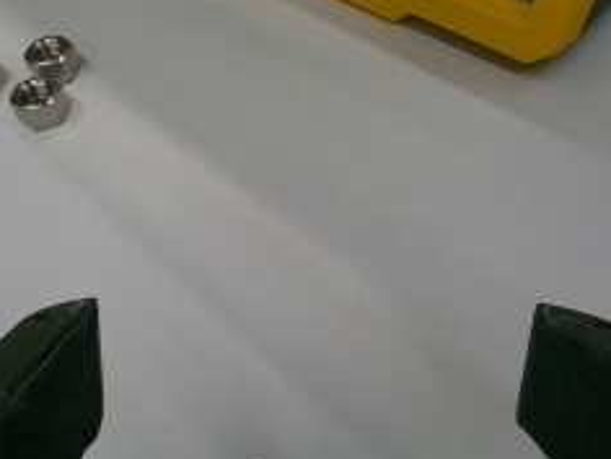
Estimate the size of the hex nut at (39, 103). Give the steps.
Real size: about 2.2 cm
Endpoints: (16, 115), (63, 92)
Size in the image = sqrt((63 - 16)^2 + (115 - 92)^2) = 52 px
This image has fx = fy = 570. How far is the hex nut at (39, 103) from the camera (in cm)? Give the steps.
Depth = focal length * real size / size in the image = 570 * 2.2 / 52 = 24.1 cm
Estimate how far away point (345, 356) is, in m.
0.176
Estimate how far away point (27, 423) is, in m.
0.070
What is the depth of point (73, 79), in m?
0.263
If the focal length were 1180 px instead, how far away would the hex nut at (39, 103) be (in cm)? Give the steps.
Depth = focal length * real size / size in the image = 1180 * 2.2 / 52 = 49.9 cm
